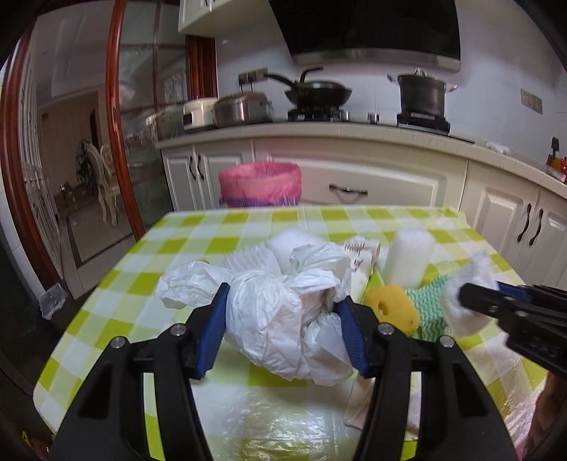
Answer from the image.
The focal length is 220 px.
- Checking: how far is point (175,161) from my camera right now, in inches?
- 43.7 inches
- From the camera, how far is point (271,154), in inches?
- 30.4 inches
- Please identify which of point (465,215) and point (411,266) is nearest the camera.
- point (411,266)
